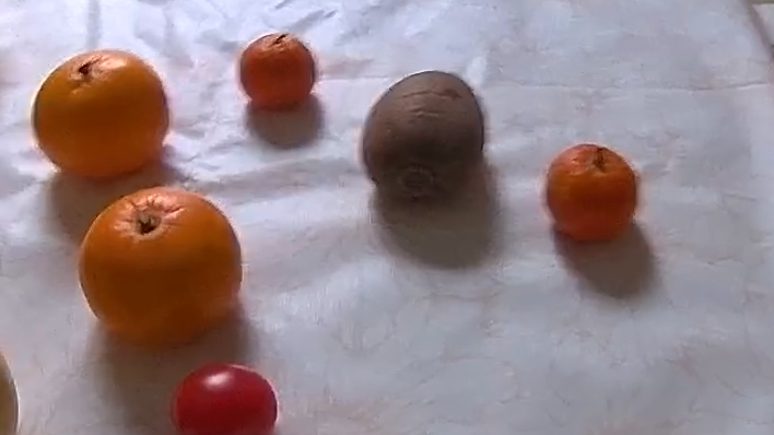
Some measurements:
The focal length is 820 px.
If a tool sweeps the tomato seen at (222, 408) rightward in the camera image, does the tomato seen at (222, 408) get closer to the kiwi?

yes

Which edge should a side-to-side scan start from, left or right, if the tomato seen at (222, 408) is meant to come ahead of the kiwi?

left

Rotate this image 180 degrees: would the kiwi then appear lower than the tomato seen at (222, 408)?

yes

